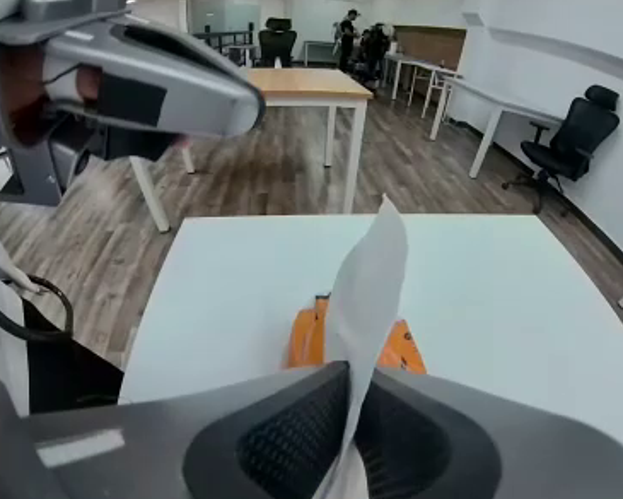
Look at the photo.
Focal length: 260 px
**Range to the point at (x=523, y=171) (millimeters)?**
It's 1987 millimeters away.

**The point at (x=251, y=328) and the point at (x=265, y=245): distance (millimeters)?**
Roughly 110 millimeters.

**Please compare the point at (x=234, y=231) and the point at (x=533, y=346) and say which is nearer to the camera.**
That would be the point at (x=533, y=346).

